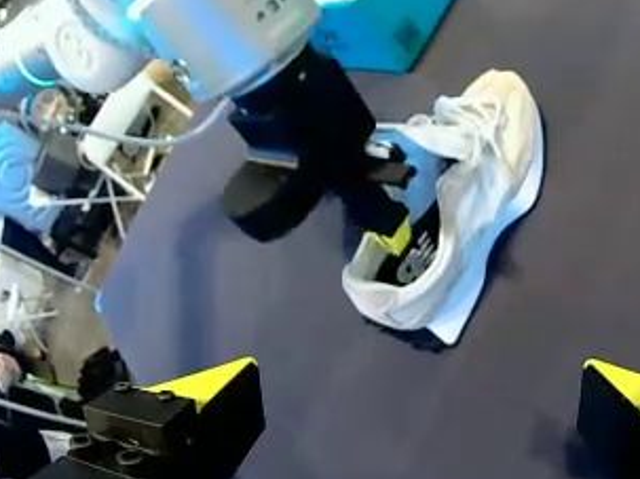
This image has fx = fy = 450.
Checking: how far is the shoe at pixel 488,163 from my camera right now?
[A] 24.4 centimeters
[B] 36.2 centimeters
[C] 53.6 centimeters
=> [B] 36.2 centimeters
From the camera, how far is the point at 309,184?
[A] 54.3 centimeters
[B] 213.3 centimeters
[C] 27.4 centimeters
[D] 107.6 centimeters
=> [C] 27.4 centimeters
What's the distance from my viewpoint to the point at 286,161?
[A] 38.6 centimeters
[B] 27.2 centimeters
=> [B] 27.2 centimeters
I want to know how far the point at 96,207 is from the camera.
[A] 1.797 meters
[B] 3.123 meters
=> [B] 3.123 meters
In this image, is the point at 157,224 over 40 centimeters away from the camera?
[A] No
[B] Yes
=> [B] Yes
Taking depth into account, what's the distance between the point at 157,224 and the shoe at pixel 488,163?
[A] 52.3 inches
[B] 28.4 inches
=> [B] 28.4 inches
